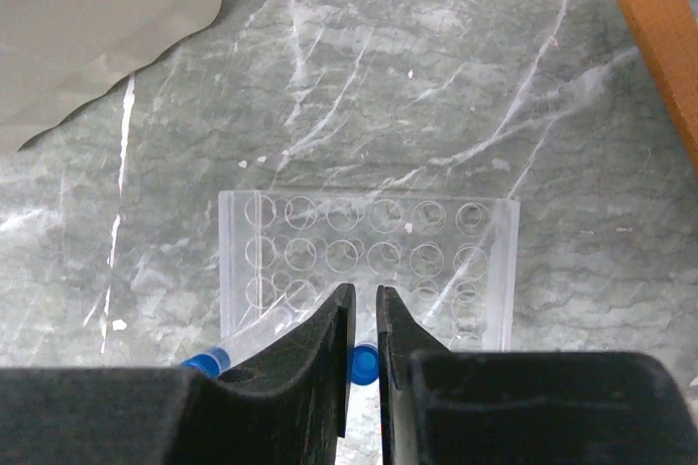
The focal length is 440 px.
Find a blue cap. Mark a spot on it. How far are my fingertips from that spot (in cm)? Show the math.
Where the fingertips would meet: pixel (366, 295), depth ~ 14.9 cm
Blue cap: pixel (364, 355), depth ~ 14.4 cm
Forward = object depth - fingertip depth = 14.4 - 14.9 = -0.5 cm
Right of the fingertips ~ 0.0 cm
Down from the fingertips ~ 1.9 cm
Total distance = sqrt(forward**2 + right**2 + down**2) = sqrt((-0.5)**2 + 0.0**2 + 1.9**2) = 2.0 cm
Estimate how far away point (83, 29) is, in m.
0.164
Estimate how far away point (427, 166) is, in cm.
21.7
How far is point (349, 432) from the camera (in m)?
0.241
